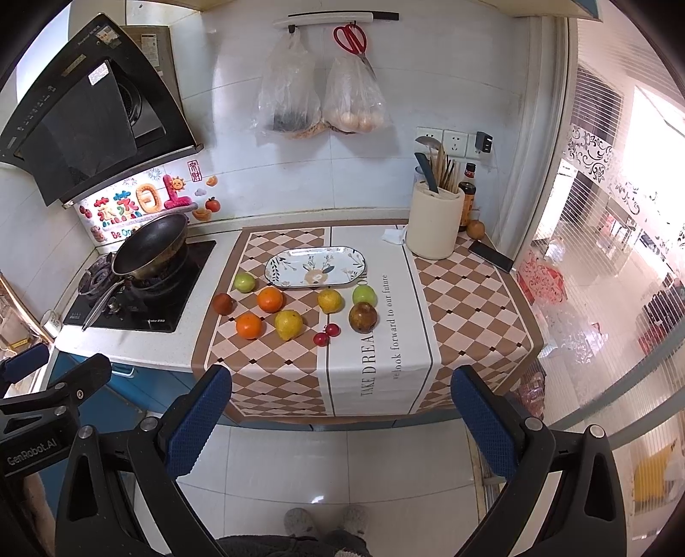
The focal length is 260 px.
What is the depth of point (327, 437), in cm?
111.5
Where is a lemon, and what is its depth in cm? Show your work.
Position in the image: (330, 300)
Edges: (323, 289), (337, 312)
Apparent span = sqrt((337 - 323)**2 + (312 - 289)**2) = 27 px
Actual span ~ 6.3 cm
Depth = focal length * actual span / apparent span = 260 * 6.3 / 27 = 60.7 cm
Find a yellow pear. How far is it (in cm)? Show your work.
Position in the image: (288, 324)
Edges: (281, 310), (296, 337)
Apparent span = sqrt((296 - 281)**2 + (337 - 310)**2) = 31 px
Actual span ~ 6.7 cm
Depth = focal length * actual span / apparent span = 260 * 6.7 / 31 = 56.2 cm
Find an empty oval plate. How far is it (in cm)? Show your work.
Position in the image: (315, 267)
Edges: (264, 270), (366, 265)
Apparent span = sqrt((366 - 264)**2 + (270 - 265)**2) = 102 px
Actual span ~ 28.7 cm
Depth = focal length * actual span / apparent span = 260 * 28.7 / 102 = 73.2 cm
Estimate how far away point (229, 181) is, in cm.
79.5
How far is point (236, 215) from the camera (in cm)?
90.0
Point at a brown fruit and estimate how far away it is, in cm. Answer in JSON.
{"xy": [363, 317], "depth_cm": 56.8}
